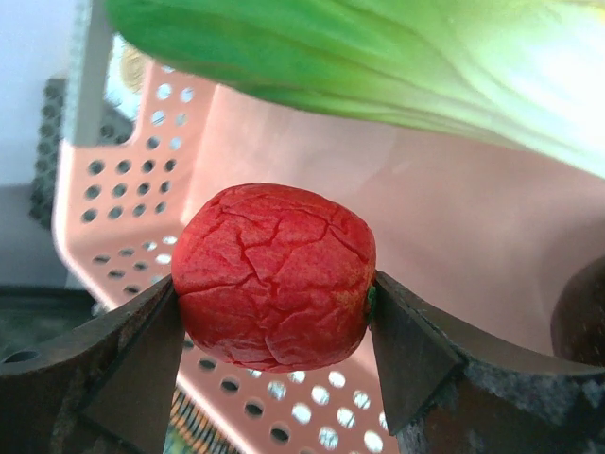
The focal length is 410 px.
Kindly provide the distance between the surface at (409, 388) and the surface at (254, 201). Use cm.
6.7 cm

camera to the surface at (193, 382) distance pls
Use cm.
17.1 cm

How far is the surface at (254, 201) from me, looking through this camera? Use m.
0.125 m

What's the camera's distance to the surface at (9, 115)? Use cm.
28.9 cm

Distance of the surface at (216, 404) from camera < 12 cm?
no

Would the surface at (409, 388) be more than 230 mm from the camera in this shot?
no

